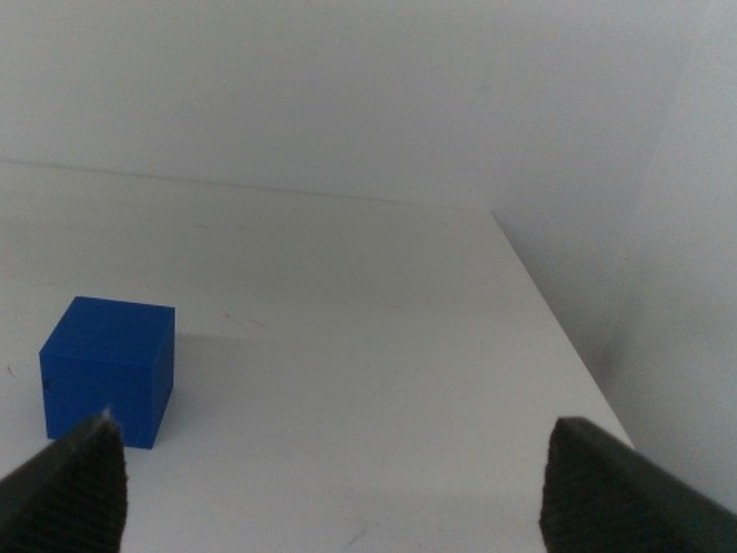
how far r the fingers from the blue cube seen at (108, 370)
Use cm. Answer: Roughly 21.9 cm.
